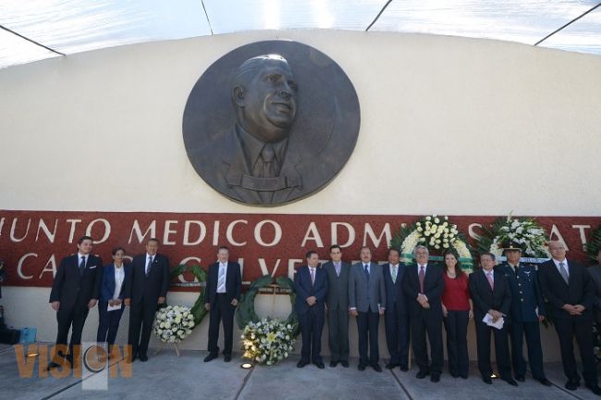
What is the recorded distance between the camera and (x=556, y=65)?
17.2 ft

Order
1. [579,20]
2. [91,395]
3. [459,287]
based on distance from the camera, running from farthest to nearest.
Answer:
[579,20]
[459,287]
[91,395]

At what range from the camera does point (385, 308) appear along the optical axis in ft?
13.4

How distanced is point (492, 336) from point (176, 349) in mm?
4120

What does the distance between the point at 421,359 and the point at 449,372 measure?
0.37 meters

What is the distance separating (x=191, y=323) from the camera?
14.4 ft

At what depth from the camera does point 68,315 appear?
4008 millimetres

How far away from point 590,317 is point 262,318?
3.64 meters

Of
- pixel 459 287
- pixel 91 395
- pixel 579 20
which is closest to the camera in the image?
pixel 91 395

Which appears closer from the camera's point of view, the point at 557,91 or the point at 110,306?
the point at 110,306

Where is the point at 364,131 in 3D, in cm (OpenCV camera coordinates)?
(98, -104, 517)

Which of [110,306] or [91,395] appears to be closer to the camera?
[91,395]

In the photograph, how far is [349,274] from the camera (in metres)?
4.20

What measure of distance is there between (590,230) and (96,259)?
6.61 m

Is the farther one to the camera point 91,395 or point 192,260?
point 192,260

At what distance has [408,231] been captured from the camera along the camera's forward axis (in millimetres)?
4660

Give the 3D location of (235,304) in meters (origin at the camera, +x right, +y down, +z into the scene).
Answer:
(-0.82, 1.30, 4.25)

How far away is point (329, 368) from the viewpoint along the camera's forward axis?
3.91 m

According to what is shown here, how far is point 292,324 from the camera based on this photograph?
4.26 meters

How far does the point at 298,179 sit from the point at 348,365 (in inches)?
97.2

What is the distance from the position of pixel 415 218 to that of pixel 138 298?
12.6 feet

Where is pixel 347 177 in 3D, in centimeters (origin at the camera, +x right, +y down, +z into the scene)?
(69, -33, 502)

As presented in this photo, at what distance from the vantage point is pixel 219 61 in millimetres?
5336
